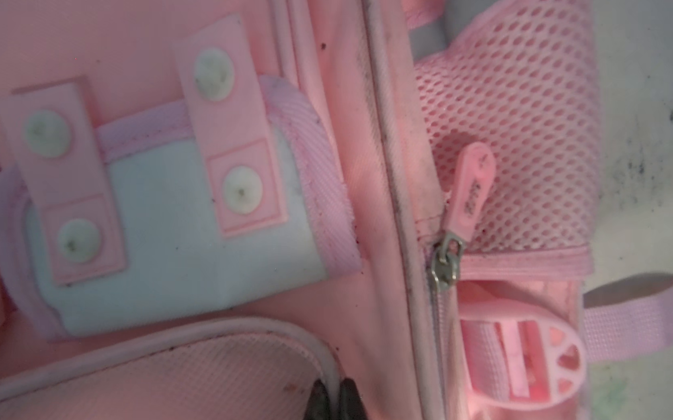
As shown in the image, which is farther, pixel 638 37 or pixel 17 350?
pixel 638 37

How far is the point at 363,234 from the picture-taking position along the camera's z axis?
3.23 inches

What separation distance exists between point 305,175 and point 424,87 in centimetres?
4.7

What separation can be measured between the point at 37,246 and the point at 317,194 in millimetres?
93

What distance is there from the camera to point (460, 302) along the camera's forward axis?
88 mm

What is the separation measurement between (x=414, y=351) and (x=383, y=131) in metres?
0.06

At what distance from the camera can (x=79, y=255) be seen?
8.4 cm

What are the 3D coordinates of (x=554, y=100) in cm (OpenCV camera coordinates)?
(6.1, -2.8, 8.0)

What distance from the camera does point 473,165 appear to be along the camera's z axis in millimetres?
83

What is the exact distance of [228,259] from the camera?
83 mm

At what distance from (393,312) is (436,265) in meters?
0.02

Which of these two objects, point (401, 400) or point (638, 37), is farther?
point (638, 37)

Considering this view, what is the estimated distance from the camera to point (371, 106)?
0.08m

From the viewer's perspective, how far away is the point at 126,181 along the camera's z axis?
0.277ft

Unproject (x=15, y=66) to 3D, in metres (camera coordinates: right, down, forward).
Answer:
(-0.099, -0.041, 0.086)

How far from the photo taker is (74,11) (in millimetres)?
87

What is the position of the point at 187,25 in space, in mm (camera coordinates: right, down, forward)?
(-45, -52, 87)

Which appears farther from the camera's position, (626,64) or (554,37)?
(626,64)

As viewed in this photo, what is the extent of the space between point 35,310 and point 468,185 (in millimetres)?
144

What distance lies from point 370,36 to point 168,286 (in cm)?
9.4

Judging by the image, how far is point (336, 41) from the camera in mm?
84
